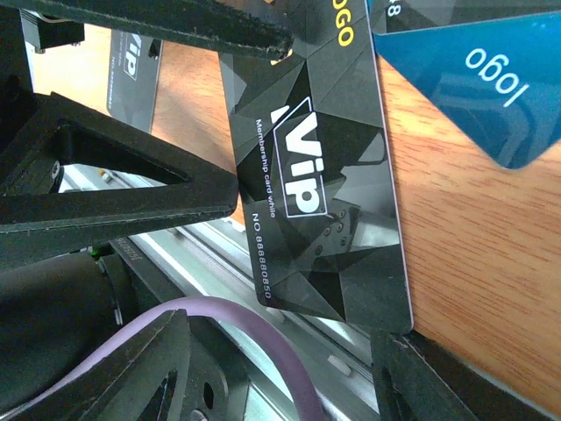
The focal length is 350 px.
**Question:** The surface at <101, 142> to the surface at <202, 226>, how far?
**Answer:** 68 mm

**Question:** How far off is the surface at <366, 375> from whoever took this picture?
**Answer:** 107 mm

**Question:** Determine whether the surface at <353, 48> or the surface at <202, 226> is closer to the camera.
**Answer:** the surface at <353, 48>

